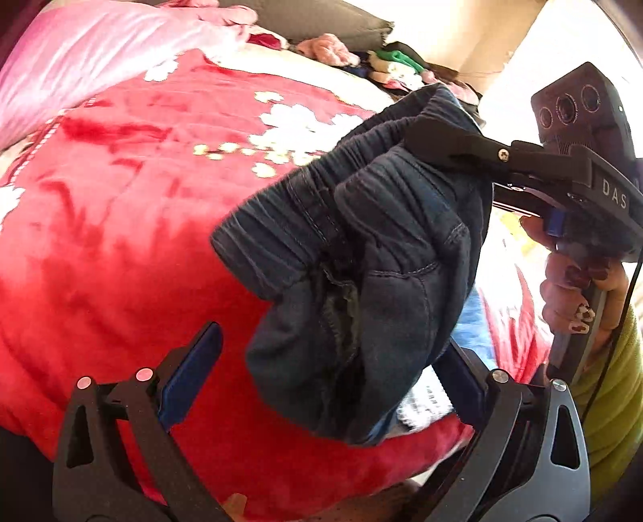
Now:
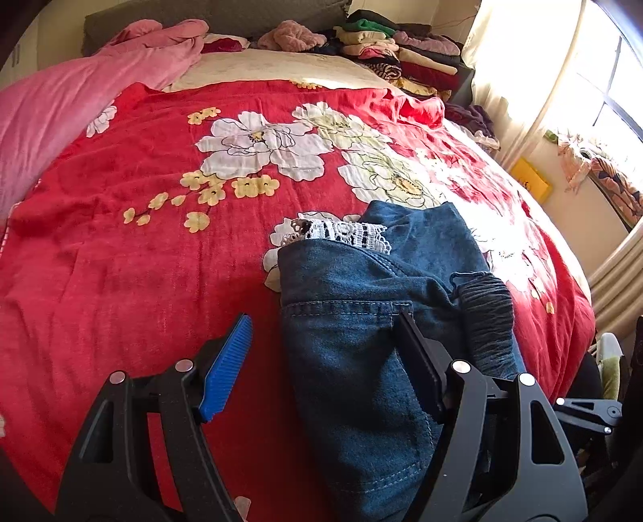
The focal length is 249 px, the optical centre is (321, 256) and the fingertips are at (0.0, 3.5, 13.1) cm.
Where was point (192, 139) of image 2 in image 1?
[257, 112]
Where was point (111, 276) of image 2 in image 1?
[184, 187]
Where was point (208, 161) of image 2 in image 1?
[271, 132]
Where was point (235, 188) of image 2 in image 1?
[293, 157]
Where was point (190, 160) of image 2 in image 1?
[256, 126]
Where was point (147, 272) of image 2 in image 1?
[221, 192]
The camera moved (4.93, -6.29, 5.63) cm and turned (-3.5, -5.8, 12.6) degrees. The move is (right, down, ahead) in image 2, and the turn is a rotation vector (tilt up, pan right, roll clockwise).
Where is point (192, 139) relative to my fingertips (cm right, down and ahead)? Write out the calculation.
Same point in image 1: (257, 112)
Lens distortion: too large to triangulate
Depth by eye ≈ 24.3 cm
Right of the camera ≈ -15.3 cm
Down from the camera ≈ -14.0 cm
Offset = (right, down, depth) − fingertips = (-15.3, -14.0, 24.3) − (0.0, 3.5, 13.1) = (-15.3, -17.5, 11.2) cm
Between the fingers? no
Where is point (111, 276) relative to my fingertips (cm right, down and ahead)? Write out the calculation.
Same point in image 1: (184, 187)
Lens distortion: too large to triangulate
Depth by eye ≈ 14.0 cm
Right of the camera ≈ -16.1 cm
Down from the camera ≈ 1.6 cm
Offset = (right, down, depth) − fingertips = (-16.1, 1.6, 14.0) − (0.0, 3.5, 13.1) = (-16.1, -1.9, 0.9) cm
Between the fingers? no
